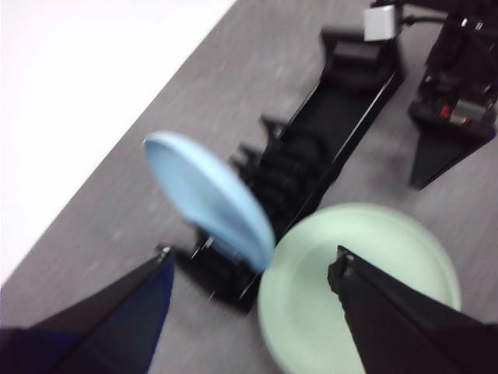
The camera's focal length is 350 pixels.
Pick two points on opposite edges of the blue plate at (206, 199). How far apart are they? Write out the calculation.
True size ≈ 18.4 cm
Opposite edges: (149, 134), (271, 257)
Apparent size = sqrt((271 - 149)^2 + (257 - 134)^2) = 173 px
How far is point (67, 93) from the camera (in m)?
0.67
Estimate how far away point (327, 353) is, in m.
0.38
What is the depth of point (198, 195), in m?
0.47
